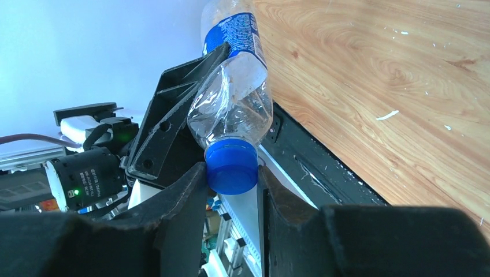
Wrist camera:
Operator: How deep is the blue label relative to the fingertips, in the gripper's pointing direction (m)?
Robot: 0.118
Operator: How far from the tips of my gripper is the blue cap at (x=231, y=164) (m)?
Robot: 0.019
